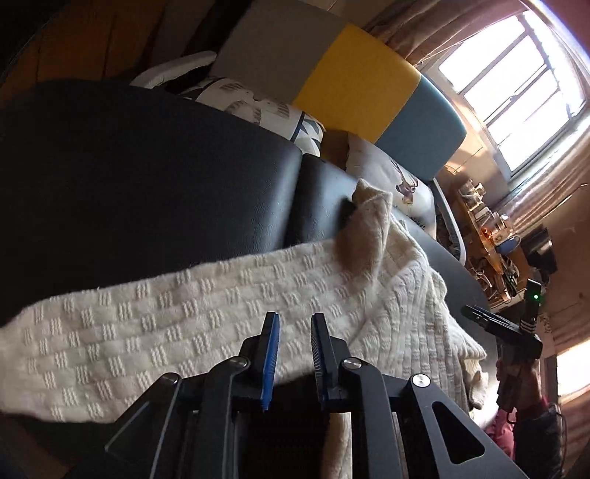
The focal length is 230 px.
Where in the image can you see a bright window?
[516,88]

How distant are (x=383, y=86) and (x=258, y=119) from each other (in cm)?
54.1

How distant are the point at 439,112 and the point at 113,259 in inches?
46.20

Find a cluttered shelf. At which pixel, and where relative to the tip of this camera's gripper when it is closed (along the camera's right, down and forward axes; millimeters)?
(487, 236), offset (1272, -183, 956)

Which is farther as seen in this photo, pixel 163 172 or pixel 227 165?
pixel 227 165

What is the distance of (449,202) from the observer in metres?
1.263

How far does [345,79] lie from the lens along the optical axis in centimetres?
64.9

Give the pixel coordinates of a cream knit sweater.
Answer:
(207, 324)

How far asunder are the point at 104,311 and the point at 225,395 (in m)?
0.163

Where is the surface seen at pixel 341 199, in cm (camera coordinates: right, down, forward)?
(8.4, -10.4, 38.7)

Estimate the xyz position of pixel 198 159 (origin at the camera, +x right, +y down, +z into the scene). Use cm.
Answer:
(-13.3, -13.8, 27.4)

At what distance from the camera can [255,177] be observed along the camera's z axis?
308 mm

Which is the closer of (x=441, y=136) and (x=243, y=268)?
(x=243, y=268)

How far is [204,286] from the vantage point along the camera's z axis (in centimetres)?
19.6

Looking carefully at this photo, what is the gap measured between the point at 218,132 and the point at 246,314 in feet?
0.985

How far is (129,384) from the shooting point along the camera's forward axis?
0.413 feet

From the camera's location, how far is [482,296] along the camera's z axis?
0.624 m

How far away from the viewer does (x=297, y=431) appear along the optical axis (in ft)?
0.548

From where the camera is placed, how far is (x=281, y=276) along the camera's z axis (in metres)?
0.230

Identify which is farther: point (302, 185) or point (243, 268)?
point (302, 185)
